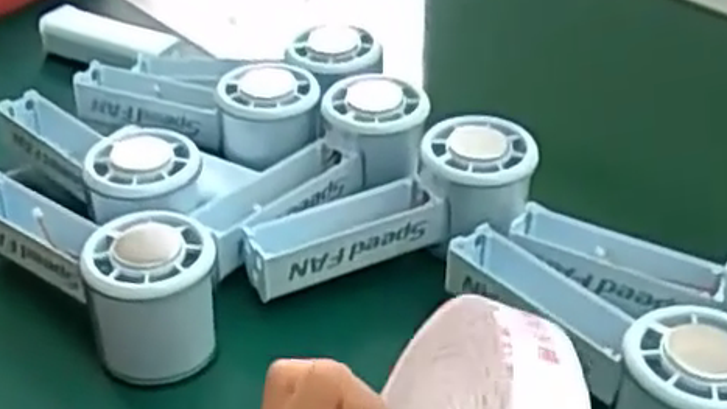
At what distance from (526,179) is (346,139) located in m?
0.097

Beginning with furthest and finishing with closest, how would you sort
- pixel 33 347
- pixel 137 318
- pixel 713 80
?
pixel 713 80 > pixel 33 347 > pixel 137 318

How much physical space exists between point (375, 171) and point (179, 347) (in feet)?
0.485

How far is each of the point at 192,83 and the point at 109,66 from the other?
0.207 ft

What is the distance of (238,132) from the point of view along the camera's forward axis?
21.23 inches

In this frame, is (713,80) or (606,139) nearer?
(713,80)

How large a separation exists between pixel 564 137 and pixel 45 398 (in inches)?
32.76

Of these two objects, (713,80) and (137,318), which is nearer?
(137,318)

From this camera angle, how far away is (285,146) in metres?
0.538

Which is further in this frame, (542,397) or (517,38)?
(517,38)

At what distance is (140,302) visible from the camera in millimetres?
408

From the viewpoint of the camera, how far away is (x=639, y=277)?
1.480 feet

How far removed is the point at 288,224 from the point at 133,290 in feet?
0.316

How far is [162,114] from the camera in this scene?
1.874 ft

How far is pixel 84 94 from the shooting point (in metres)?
0.586

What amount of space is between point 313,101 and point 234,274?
0.349 ft

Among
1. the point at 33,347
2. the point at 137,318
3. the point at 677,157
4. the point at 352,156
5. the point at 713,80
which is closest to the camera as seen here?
the point at 137,318

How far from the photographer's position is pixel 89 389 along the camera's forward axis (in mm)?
439

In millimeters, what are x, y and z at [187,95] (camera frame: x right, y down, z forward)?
(-100, -62, 565)

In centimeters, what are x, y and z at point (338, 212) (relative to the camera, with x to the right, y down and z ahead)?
(-1.2, 0.4, 49.0)

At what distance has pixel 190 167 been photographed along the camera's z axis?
0.482 metres

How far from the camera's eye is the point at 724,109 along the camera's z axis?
3.390 feet

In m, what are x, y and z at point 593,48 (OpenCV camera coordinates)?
(0.232, -0.157, 1.017)
